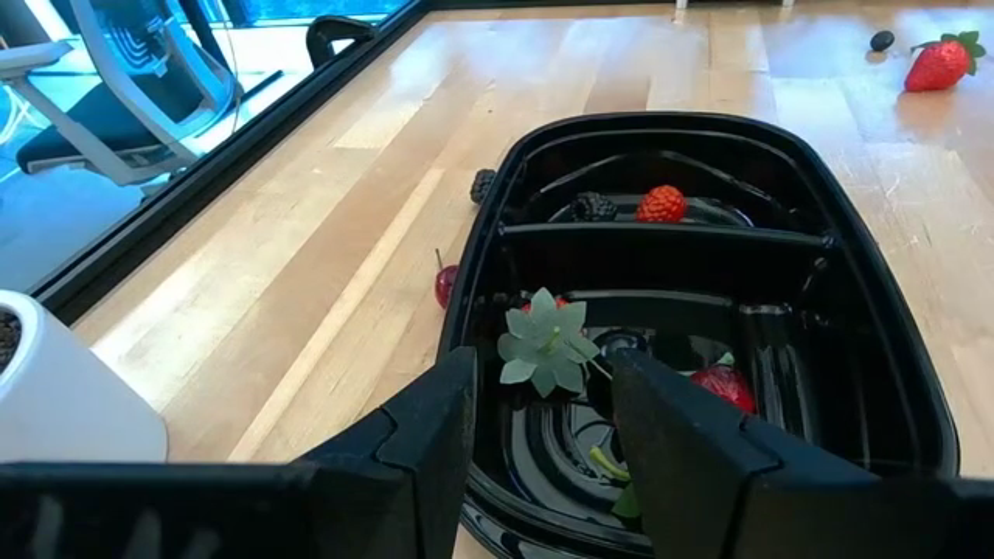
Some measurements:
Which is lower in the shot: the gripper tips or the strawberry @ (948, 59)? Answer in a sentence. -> In the shot, the gripper tips appear lower than the strawberry @ (948, 59).
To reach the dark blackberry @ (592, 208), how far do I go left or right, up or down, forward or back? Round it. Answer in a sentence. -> Measured from the fingertips in the gripper frame, the dark blackberry @ (592, 208) lies 4cm to the right, 0cm up and 18cm forward.
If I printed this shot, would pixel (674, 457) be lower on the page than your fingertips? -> Yes.
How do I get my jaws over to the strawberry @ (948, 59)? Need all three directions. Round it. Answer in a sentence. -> For the tool tip to get to the strawberry @ (948, 59), move it 30cm to the right, 8cm up and 28cm forward.
